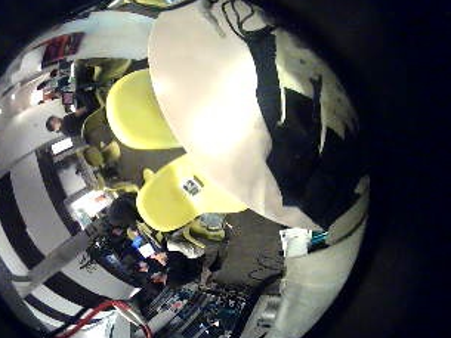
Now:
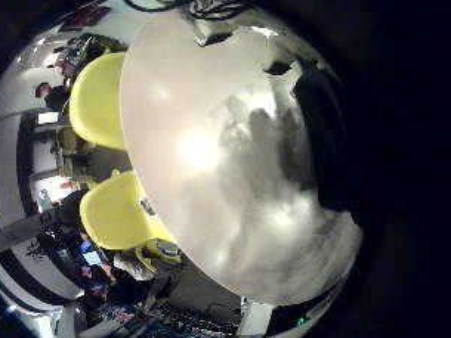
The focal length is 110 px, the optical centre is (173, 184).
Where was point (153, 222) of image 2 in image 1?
[196, 200]
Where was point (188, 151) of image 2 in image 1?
[224, 138]
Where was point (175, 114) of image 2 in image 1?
[212, 120]
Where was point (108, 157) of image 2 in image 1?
[134, 160]
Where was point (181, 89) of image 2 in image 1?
[211, 106]
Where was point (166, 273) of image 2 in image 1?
[215, 246]
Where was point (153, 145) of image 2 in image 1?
[202, 139]
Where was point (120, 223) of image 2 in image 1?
[171, 207]
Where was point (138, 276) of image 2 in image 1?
[191, 255]
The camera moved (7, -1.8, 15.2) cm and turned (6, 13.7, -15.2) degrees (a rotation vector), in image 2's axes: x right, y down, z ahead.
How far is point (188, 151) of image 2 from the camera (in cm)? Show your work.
Same point in image 1: (224, 138)
Lens distortion: too large to triangulate
Depth ≈ 13.7 cm
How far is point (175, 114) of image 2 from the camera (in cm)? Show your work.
Same point in image 1: (212, 120)
Lens distortion: too large to triangulate
Depth ≈ 13.4 cm
